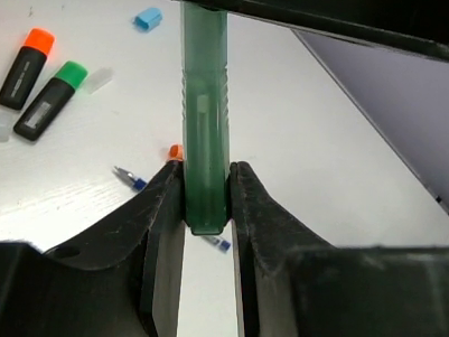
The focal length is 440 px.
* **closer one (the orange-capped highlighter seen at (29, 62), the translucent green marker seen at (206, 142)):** The translucent green marker
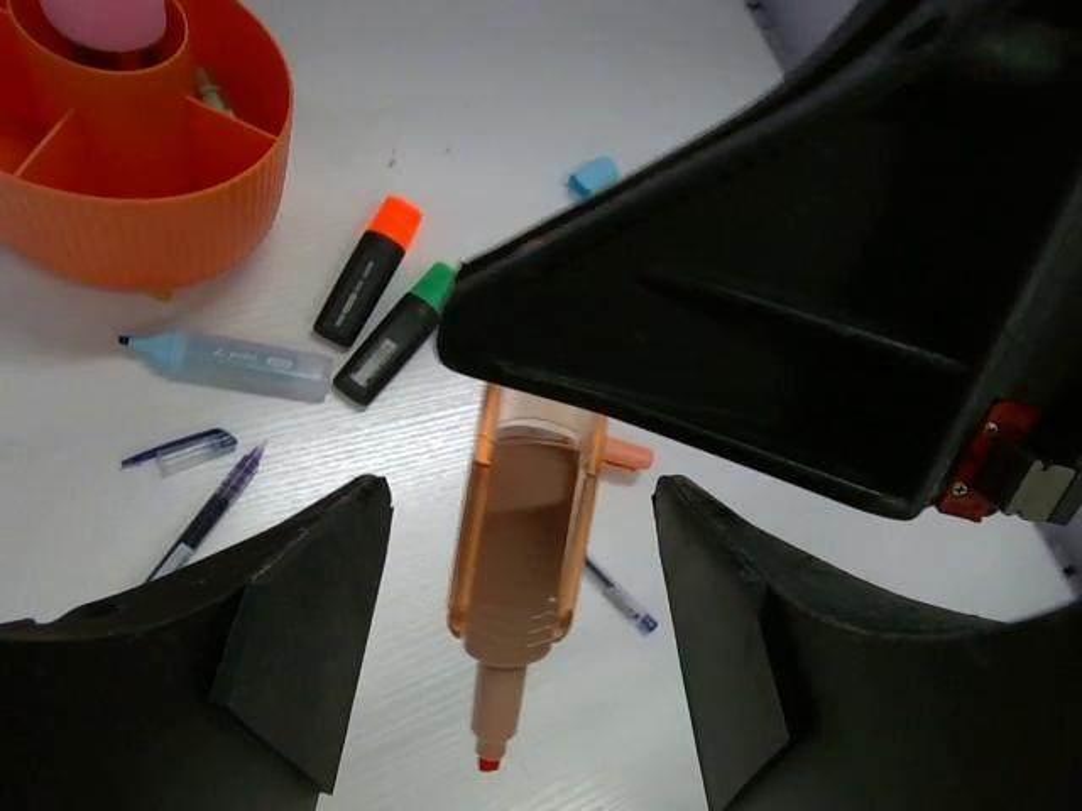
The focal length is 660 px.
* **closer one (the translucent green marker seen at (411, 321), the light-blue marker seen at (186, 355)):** The light-blue marker
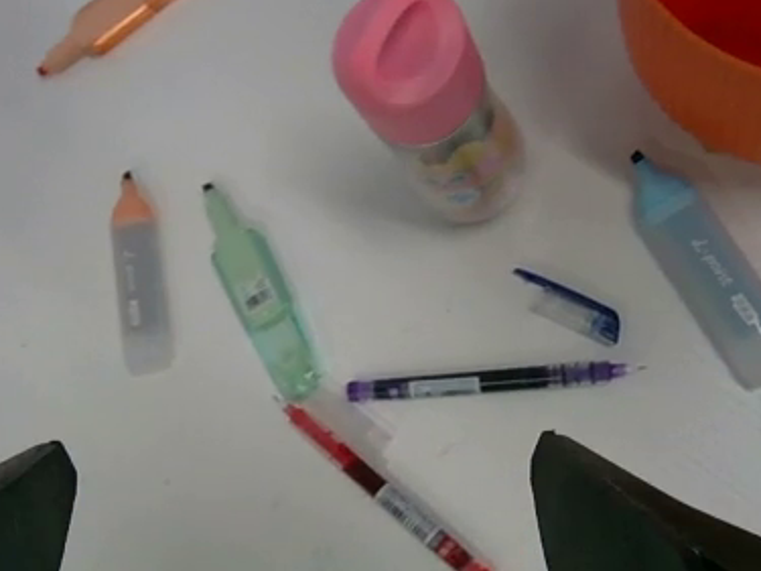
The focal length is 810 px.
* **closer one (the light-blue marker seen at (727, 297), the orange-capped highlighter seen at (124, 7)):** The light-blue marker
